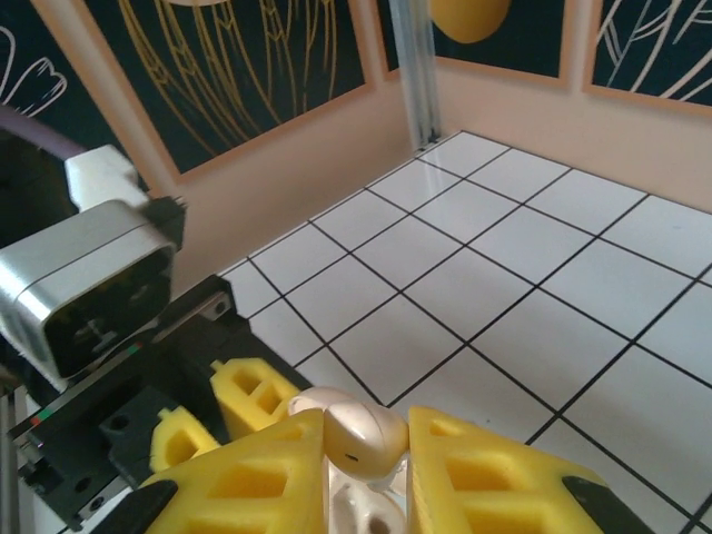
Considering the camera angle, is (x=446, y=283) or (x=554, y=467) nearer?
(x=554, y=467)

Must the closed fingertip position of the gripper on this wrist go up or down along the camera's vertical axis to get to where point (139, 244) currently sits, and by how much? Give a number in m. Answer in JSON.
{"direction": "up", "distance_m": 0.042}

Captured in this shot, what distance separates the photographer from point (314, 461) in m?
0.068

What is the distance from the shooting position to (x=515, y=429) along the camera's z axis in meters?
0.348

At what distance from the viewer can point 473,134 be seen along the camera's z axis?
0.698 metres

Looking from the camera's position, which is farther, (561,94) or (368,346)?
(561,94)

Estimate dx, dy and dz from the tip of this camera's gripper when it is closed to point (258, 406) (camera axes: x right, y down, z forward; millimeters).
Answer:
(-38, 15, 68)

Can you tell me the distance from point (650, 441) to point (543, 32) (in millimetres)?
449

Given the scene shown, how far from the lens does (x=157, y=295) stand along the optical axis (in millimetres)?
142

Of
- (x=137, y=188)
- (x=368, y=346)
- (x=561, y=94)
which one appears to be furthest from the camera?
(x=561, y=94)

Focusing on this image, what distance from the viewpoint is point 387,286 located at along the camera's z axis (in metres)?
0.497

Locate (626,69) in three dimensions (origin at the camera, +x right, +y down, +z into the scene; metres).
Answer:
(0.286, -0.213, 0.458)

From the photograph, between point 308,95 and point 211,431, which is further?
point 308,95

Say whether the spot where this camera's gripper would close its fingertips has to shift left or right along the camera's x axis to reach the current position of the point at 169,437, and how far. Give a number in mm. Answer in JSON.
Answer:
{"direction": "left", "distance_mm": 63}

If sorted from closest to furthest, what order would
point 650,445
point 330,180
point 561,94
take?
point 650,445 < point 561,94 < point 330,180

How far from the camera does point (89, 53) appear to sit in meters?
0.465

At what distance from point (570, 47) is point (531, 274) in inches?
10.53

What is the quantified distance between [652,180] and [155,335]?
1.797ft

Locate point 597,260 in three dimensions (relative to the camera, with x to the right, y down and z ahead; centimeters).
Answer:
(25.2, -1.1, 45.4)

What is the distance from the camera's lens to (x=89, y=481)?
0.159 metres

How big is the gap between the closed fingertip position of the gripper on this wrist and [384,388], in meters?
0.319

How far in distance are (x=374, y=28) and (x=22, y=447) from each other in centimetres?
65.9

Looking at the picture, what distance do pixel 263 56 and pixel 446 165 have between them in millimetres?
294

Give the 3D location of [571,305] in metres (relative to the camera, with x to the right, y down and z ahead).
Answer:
(0.208, 0.033, 0.422)

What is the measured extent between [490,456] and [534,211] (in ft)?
1.677

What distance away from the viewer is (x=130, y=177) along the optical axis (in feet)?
0.486

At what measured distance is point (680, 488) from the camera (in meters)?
0.295
